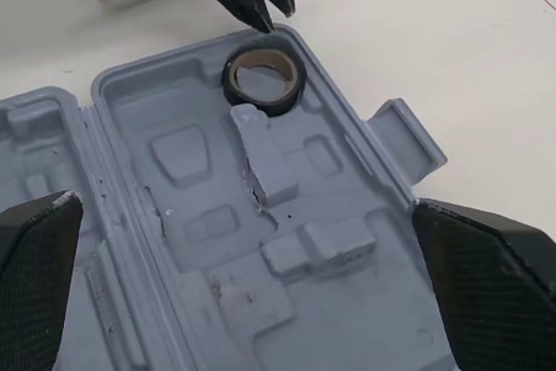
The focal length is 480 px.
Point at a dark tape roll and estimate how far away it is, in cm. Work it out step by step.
Pixel: (274, 52)
Edge pixels: (227, 62), (304, 85)
Size in pixels = √((304 - 227)² + (85 - 62)²) = 80 px
Physical size ≈ 4.3 cm
Distance from the camera = focal length · physical size / size in pixels = 480 · 4.3 / 80 = 25.8 cm
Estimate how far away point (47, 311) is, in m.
0.08
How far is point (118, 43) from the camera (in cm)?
28.5
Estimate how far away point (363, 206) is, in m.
0.23
